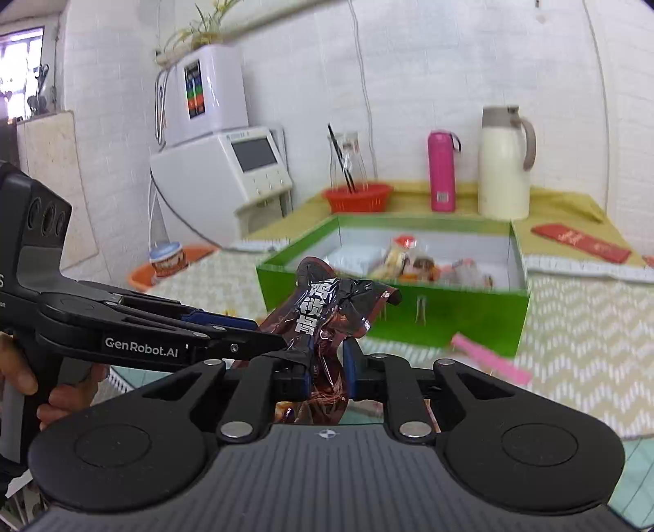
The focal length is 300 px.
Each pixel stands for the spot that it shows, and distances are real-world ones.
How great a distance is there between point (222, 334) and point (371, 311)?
0.253 ft

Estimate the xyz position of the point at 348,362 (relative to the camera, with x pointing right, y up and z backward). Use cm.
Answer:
(0.7, -3.5, -10.7)

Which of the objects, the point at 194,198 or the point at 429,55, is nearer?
the point at 429,55

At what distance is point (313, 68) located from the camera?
77.1 cm

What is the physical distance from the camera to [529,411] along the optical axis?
52 mm

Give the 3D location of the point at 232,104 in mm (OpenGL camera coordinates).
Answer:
(-285, 478, -782)

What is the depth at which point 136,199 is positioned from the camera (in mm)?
960

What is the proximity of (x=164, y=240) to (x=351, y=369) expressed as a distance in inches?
46.02

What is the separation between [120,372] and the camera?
0.918 ft

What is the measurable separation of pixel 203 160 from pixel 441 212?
66.3 cm

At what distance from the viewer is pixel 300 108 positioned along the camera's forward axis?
2.776 ft

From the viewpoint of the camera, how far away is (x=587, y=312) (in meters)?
0.256

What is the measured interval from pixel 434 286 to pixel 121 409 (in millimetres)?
235

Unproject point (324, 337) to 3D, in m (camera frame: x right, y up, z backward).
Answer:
(-0.002, -0.033, -0.140)

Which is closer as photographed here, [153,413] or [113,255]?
[153,413]

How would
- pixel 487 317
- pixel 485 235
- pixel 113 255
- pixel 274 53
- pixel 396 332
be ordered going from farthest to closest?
1. pixel 113 255
2. pixel 274 53
3. pixel 485 235
4. pixel 396 332
5. pixel 487 317

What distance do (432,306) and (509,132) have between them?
0.524 m

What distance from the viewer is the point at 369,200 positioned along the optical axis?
703 millimetres

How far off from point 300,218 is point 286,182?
19.9 cm

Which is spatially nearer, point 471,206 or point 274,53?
point 471,206

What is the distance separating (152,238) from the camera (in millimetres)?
1031

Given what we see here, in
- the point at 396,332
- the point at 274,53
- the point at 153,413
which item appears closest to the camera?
the point at 153,413

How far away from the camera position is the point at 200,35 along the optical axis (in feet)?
2.268
